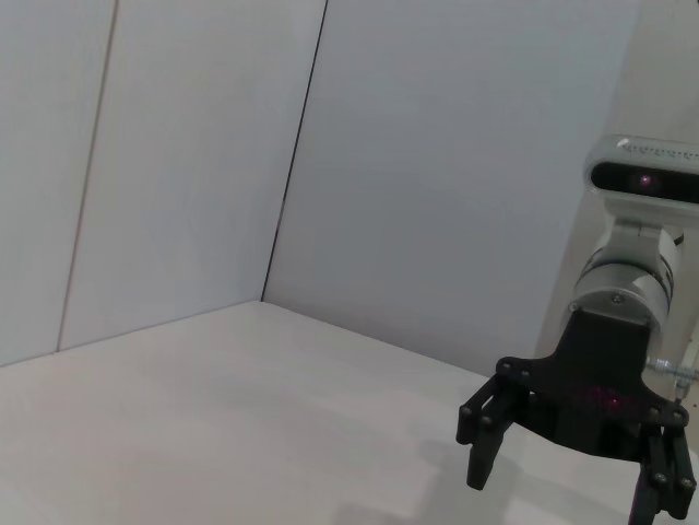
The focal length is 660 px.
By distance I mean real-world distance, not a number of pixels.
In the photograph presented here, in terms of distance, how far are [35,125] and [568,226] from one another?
0.633 metres

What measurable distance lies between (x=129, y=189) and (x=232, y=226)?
0.711 feet

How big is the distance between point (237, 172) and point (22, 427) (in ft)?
1.368

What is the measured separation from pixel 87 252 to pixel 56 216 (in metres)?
0.058

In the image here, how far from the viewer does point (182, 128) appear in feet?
2.234

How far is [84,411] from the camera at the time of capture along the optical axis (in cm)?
51.7

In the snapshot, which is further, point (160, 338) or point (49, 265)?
point (160, 338)

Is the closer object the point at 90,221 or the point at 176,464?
the point at 176,464

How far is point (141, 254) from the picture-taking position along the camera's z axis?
68.0 cm

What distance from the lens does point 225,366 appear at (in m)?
0.680

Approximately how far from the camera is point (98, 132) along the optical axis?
0.573 metres

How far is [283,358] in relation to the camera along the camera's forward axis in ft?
2.462

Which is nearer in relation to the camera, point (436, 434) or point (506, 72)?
point (436, 434)

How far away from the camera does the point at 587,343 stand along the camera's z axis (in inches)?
14.96

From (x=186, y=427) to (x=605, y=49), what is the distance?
2.203 feet

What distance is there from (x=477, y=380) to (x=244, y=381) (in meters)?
0.331

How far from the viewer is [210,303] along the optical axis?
33.27 inches

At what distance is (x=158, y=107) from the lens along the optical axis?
25.12 inches

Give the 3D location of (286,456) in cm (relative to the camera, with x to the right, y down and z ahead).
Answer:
(-4.4, 15.0, 52.4)

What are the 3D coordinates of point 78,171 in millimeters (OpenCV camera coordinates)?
(-222, -79, 563)

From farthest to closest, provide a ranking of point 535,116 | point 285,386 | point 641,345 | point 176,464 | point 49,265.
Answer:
1. point 535,116
2. point 285,386
3. point 49,265
4. point 176,464
5. point 641,345

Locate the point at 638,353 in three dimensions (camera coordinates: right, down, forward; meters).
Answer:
(0.162, 0.048, 0.368)

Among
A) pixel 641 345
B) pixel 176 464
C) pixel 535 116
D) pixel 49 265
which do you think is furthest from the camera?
pixel 535 116
